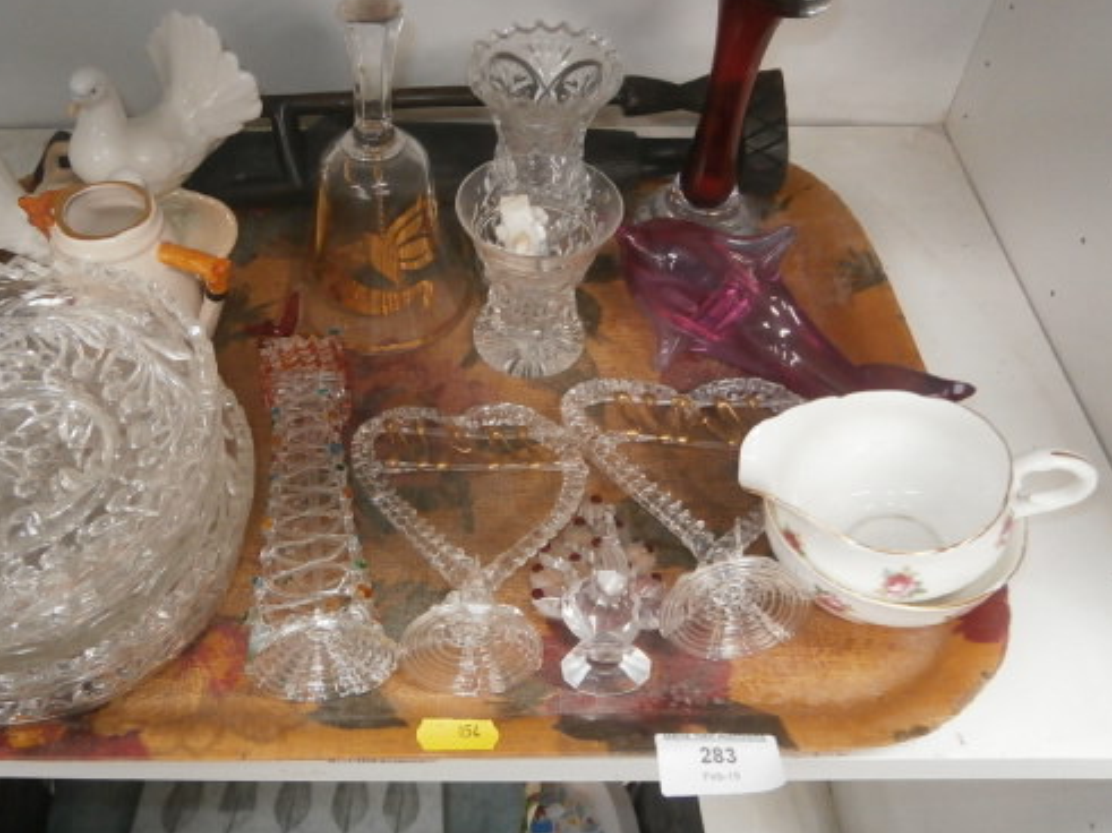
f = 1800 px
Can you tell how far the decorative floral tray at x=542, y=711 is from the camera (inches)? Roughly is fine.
approx. 26in
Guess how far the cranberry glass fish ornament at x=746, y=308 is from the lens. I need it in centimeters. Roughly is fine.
approx. 74cm
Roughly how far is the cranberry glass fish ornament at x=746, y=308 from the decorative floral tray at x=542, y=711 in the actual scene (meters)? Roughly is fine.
approx. 0.20m
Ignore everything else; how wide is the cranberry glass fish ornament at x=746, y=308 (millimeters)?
approx. 61mm
